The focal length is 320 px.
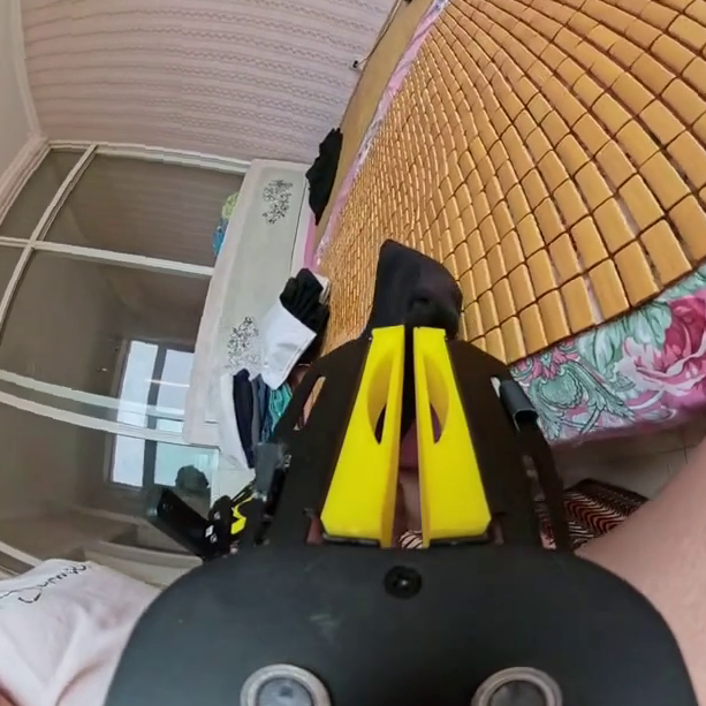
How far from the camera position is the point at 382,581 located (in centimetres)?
4.7

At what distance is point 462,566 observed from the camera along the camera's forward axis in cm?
4.7

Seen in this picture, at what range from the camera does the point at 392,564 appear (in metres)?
0.049

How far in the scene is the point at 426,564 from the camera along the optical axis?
0.158ft

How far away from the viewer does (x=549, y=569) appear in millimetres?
42
